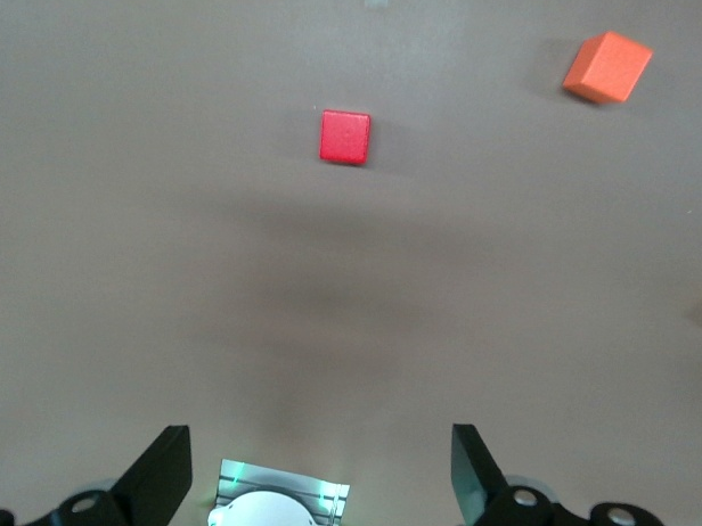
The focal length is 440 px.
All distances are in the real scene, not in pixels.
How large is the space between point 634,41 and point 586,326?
326 mm

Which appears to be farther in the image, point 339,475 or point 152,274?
point 339,475

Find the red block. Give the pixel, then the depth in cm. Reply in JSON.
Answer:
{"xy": [347, 137], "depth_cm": 45.6}

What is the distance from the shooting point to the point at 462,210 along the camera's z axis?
20.45 inches

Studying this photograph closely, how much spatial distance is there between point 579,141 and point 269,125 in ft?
1.137

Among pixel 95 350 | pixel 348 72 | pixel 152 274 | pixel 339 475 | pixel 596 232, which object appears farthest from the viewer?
pixel 339 475

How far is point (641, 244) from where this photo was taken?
0.520 metres

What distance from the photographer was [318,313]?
57.2cm

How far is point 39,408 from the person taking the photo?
64.8cm

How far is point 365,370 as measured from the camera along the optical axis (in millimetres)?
595

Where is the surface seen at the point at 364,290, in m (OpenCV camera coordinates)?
(0.017, 0.035, 0.559)

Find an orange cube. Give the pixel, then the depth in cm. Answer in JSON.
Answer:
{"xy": [606, 68], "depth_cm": 42.4}

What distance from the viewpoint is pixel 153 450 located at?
12.9 centimetres

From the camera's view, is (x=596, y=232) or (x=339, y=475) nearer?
(x=596, y=232)

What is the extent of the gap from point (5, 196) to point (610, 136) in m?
0.721

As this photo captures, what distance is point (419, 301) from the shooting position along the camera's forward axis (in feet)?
1.834

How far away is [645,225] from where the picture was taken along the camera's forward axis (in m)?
0.513

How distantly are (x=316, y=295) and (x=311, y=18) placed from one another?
31.5cm

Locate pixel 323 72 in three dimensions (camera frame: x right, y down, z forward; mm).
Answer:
(-30, -207, 480)
